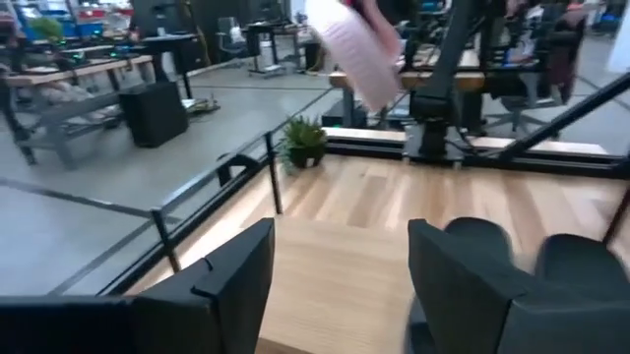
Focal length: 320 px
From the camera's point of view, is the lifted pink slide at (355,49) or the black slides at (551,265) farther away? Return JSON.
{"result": "black slides"}
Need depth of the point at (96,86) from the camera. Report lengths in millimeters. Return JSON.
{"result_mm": 3436}
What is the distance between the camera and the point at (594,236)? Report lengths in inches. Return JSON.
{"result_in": 18.5}
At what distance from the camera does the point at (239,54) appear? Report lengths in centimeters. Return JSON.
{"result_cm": 580.9}
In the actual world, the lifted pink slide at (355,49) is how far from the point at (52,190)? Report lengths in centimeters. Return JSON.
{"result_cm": 345.1}
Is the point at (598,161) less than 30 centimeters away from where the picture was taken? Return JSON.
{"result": false}
